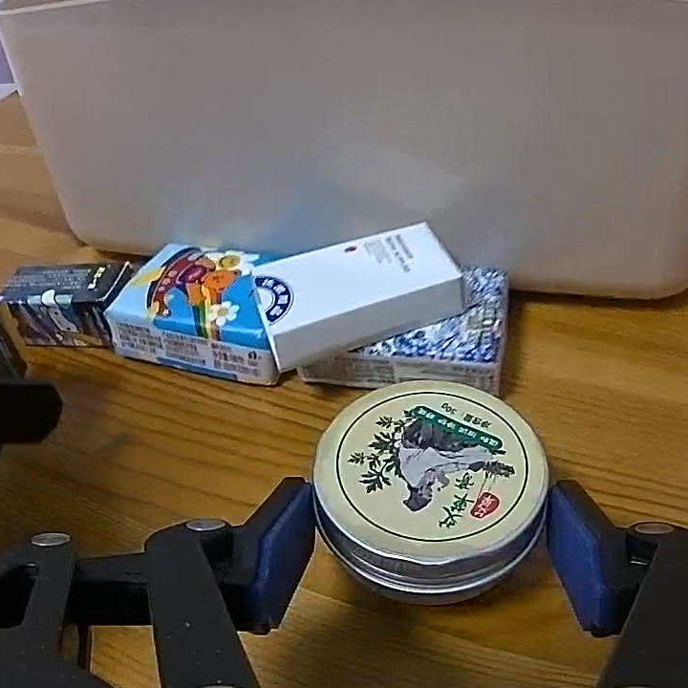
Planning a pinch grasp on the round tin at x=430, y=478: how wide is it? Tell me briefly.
Something like 4.5 cm.
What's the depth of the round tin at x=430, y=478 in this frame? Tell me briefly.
Approximately 13.6 cm.
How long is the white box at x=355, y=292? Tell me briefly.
Around 5.9 cm long.
